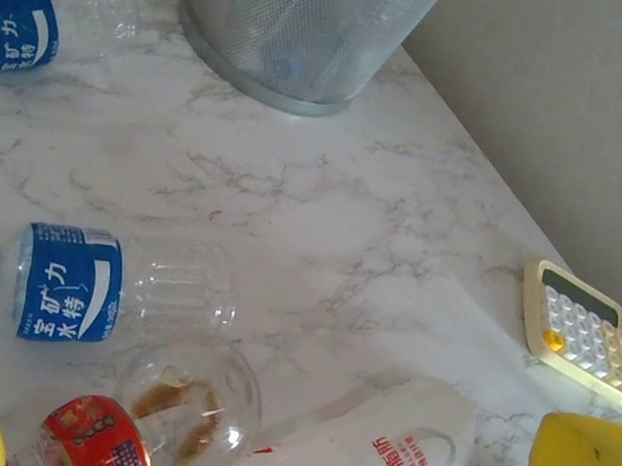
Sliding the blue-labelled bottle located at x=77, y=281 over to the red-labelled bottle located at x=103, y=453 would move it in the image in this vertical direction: down.
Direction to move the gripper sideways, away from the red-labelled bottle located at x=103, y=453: right.
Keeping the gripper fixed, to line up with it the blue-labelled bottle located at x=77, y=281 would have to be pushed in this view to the right.
